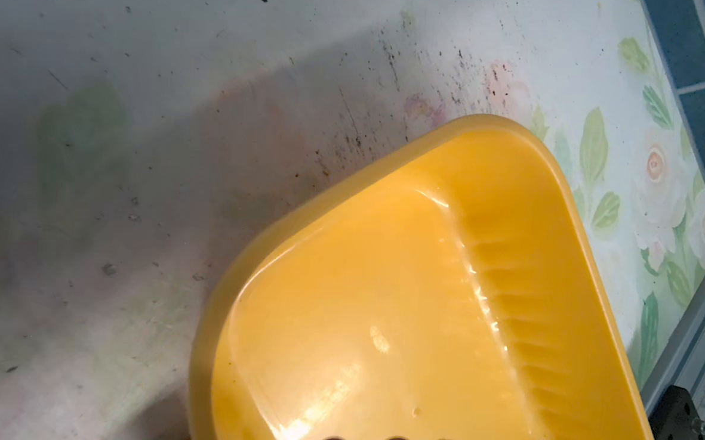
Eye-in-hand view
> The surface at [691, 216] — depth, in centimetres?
35.2 centimetres.
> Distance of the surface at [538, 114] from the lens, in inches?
10.3 inches.
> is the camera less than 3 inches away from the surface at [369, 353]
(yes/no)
No.
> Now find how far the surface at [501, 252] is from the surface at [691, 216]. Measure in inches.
10.7 inches.
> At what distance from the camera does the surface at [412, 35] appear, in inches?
8.6 inches.
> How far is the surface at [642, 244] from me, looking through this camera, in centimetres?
31.4 centimetres.
